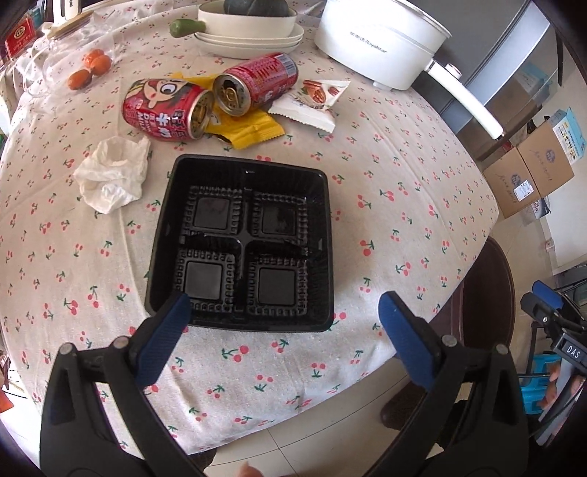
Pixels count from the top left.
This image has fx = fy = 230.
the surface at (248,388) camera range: 12.8 centimeters
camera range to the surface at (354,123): 24.5 centimeters
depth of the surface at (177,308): 9.0 centimeters
